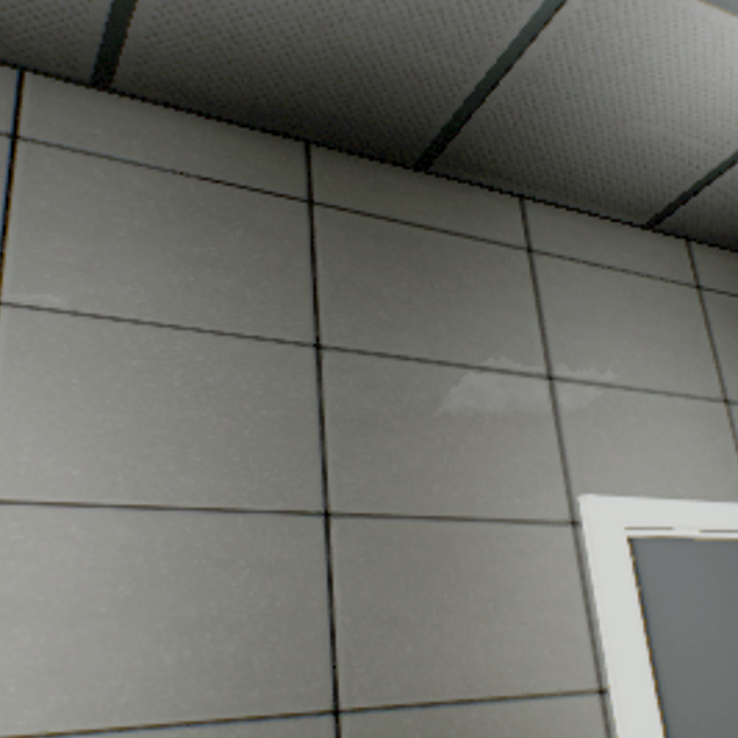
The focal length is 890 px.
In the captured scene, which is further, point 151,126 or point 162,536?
point 151,126

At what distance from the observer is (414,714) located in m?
2.23

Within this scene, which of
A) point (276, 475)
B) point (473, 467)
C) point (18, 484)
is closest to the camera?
point (18, 484)

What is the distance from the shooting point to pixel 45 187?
7.87ft

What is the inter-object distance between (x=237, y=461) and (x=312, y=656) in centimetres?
52

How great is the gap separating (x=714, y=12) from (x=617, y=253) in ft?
3.47

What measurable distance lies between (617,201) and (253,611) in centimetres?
197

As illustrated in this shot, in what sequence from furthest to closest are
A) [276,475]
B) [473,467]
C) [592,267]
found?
[592,267] > [473,467] > [276,475]

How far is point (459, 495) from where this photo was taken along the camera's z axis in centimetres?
254

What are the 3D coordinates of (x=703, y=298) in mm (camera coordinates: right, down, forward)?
(1330, -279, 3386)

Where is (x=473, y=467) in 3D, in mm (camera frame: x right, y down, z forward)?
(318, 292, 2603)

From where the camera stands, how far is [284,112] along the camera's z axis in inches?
105

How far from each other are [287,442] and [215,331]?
0.36 m

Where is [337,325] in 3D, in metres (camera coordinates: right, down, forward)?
(-0.08, -0.12, 2.60)

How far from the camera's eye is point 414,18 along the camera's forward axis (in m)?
2.36

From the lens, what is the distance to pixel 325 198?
109 inches

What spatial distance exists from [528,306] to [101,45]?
1.49 m

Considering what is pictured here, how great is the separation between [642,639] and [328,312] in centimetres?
135

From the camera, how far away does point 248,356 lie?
8.01ft

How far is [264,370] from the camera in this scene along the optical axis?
8.03 ft

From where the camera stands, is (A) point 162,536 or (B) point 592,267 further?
(B) point 592,267

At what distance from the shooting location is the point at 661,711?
2.52 meters

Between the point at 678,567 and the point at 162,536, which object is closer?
the point at 162,536
